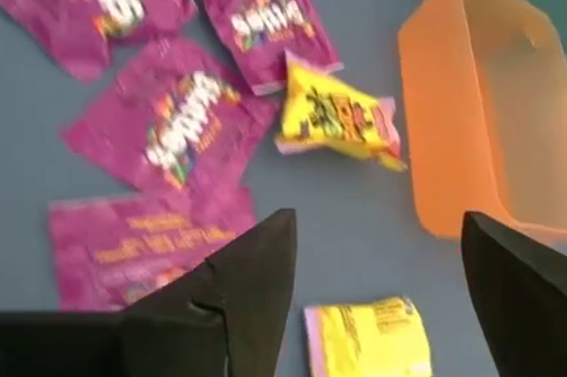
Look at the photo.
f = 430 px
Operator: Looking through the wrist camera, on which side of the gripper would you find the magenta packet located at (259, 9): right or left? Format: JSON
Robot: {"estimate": "left"}
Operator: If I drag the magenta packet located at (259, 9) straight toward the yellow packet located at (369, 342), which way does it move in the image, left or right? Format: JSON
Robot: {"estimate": "right"}
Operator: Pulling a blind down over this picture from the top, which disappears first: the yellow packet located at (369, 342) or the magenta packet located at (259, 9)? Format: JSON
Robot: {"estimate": "the magenta packet"}
